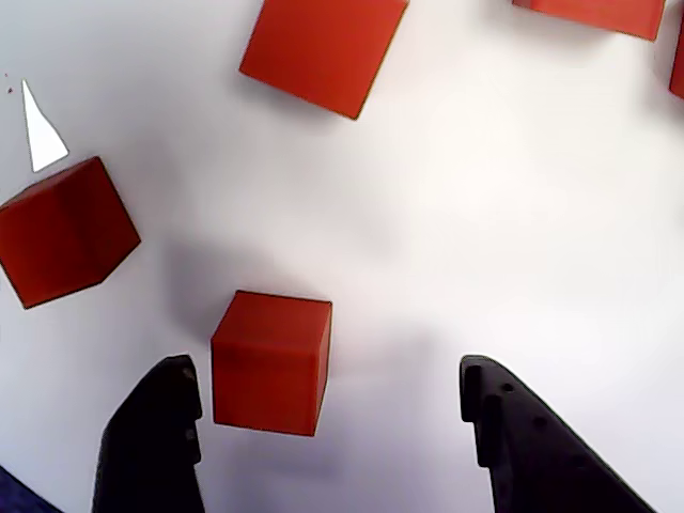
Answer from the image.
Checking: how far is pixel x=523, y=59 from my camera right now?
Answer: I'd estimate 11.1 cm.
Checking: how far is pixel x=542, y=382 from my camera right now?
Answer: I'd estimate 14.0 cm.
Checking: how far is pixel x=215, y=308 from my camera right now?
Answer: I'd estimate 14.0 cm.
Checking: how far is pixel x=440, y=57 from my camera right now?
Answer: I'd estimate 11.3 cm.
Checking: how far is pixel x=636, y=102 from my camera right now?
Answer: I'd estimate 11.1 cm.
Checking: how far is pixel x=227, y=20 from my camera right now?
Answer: I'd estimate 11.2 cm.
